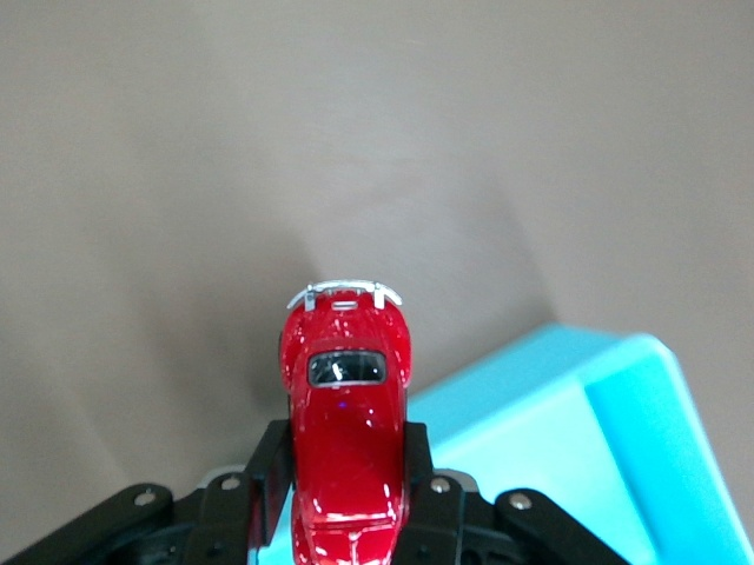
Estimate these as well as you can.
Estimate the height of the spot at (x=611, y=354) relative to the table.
9.6 centimetres
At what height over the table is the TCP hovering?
16.1 centimetres
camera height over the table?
31.8 centimetres
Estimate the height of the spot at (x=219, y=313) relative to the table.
0.0 centimetres
